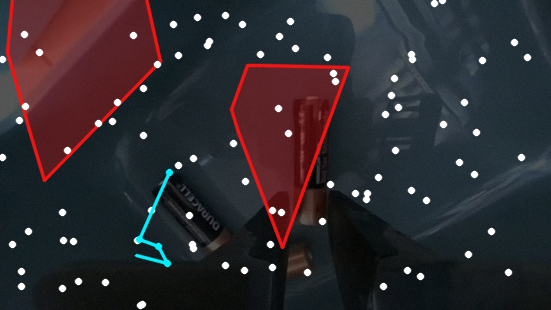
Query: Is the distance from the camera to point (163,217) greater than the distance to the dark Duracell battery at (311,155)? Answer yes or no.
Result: Yes.
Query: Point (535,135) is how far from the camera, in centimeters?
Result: 10.6 centimetres.
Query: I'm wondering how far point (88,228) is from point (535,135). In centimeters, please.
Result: 17.5 centimetres.
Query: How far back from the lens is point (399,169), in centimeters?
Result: 11.8 centimetres.
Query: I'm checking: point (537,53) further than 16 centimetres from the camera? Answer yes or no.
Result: No.
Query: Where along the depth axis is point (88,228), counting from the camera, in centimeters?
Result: 10.6 centimetres.
